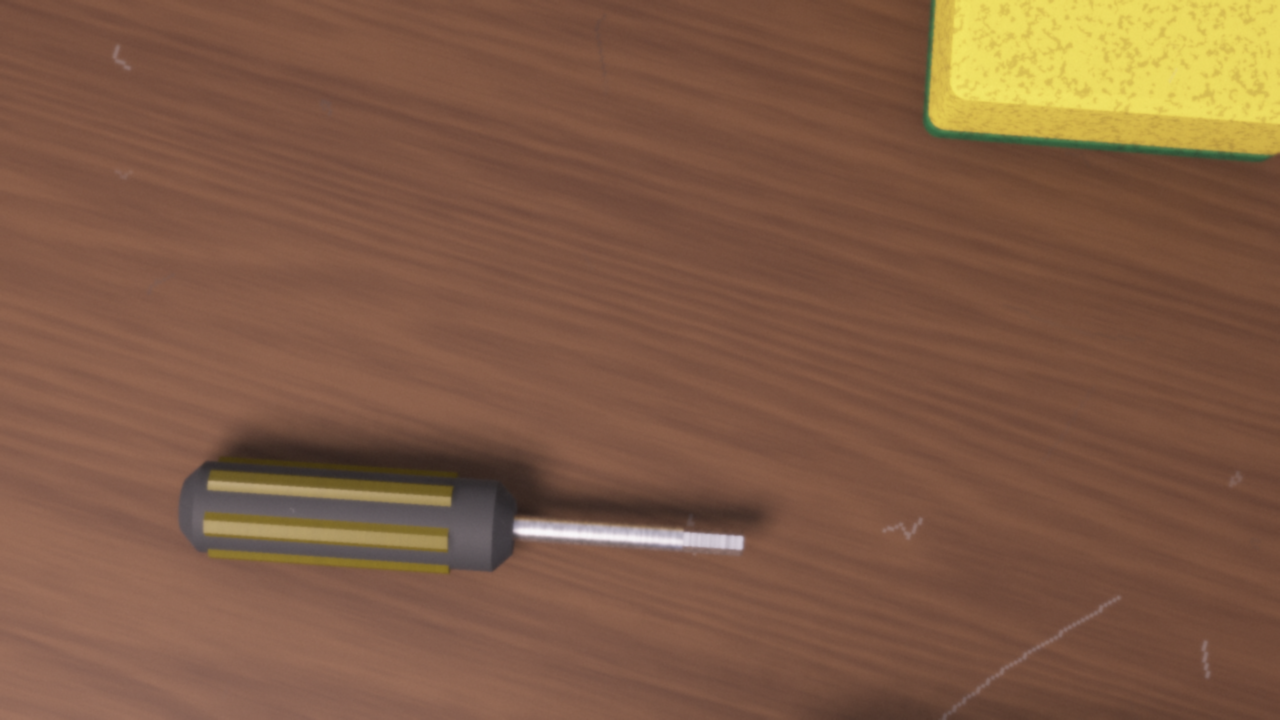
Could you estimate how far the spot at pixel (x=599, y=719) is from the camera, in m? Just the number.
0.330
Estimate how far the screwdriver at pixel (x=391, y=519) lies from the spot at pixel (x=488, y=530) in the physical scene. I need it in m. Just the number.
0.016
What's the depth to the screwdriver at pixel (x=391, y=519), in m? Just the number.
0.318
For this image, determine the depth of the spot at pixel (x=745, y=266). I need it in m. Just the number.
0.337
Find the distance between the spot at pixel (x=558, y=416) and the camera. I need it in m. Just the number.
0.335
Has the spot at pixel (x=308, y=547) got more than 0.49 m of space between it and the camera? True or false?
False.
